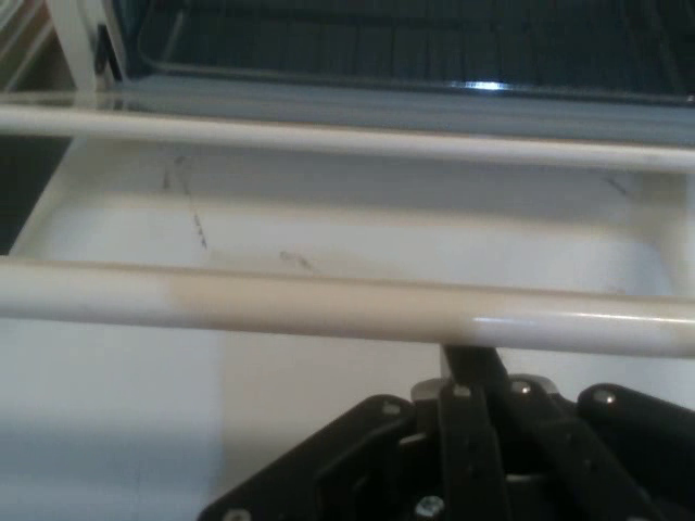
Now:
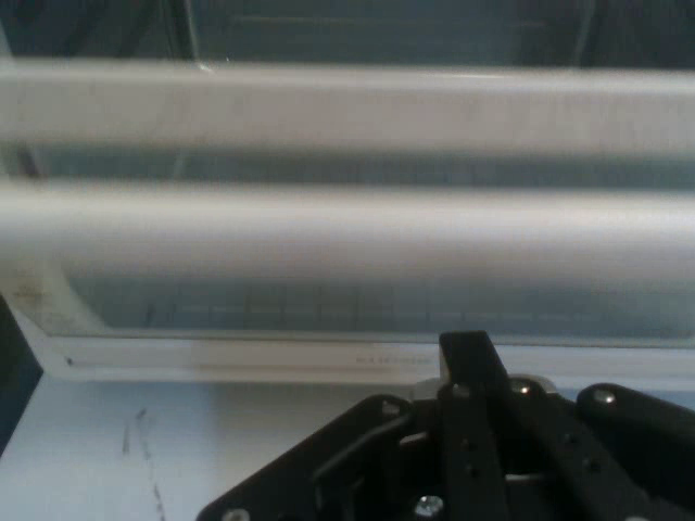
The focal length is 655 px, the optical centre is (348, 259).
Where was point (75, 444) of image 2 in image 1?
[118, 179]
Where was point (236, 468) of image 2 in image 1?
[271, 207]
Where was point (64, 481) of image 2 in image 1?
[109, 207]
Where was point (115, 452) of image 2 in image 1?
[157, 188]
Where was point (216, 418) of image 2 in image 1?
[252, 167]
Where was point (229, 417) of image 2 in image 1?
[264, 167]
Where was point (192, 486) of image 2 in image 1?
[230, 219]
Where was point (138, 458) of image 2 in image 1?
[179, 192]
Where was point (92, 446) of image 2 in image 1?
[135, 182]
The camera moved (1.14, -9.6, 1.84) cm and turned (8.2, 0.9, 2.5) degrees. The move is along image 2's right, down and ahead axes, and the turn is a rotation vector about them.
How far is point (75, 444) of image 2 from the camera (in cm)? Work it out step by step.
Match in image 1: (118, 179)
Lens distortion: small
With the camera's turn undone = (118, 179) rotated by (-8.2, -0.9, -2.5) degrees = (107, 283)
Disparity in y = 283 - 444 = -161 px
Pixels from centre = 283 - 259 = 24 px
Depth = (focal length × move down - pixels from centre × move ahead) / disparity = (655 × (-9.6) - 24 × 1.84) / (-161) = (-6288 - 44.16) / (-161) = -6332.16 / (-161) = 39.3 cm
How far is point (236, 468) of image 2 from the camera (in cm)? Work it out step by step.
Match in image 1: (271, 207)
Lens distortion: small
With the camera's turn undone = (271, 207) rotated by (-8.2, -0.9, -2.5) degrees = (260, 305)
Disparity in y = 305 - 468 = -163 px
Pixels from centre = 305 - 259 = 46 px
Depth = (focal length × move down - pixels from centre × move ahead) / disparity = (655 × (-9.6) - 46 × 1.84) / (-163) = (-6288 - 84.64) / (-163) = -6372.64 / (-163) = 39.1 cm
